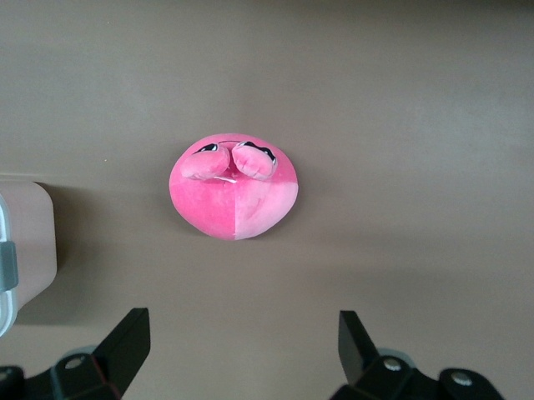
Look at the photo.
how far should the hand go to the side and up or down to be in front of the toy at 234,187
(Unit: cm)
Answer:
left 3.2 and up 4.7
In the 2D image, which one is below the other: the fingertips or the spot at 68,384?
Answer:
the spot at 68,384
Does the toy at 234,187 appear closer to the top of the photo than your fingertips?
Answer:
yes
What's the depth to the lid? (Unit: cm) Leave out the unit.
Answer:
37.9
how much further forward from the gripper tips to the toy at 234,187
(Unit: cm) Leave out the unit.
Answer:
27.4
